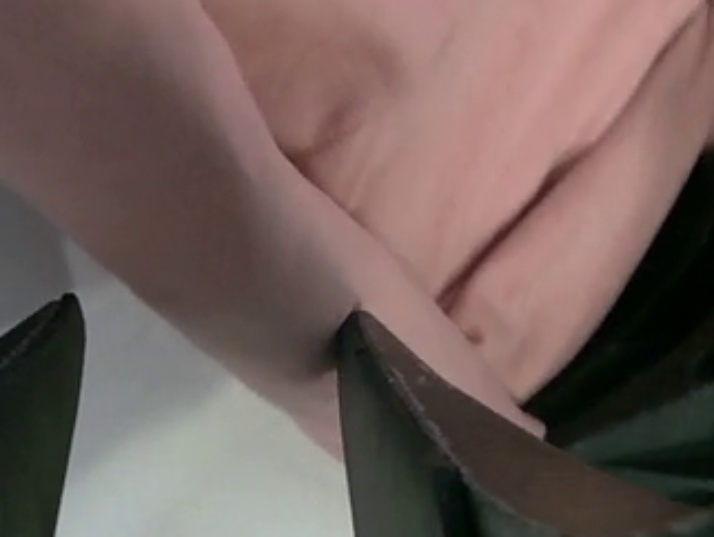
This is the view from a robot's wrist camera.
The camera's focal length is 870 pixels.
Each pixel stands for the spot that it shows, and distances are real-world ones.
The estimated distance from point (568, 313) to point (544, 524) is 7.3 in.
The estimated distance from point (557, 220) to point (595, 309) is 1.4 in.
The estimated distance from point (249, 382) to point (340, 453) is 1.5 in.
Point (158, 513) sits 7.8 in from the camera.
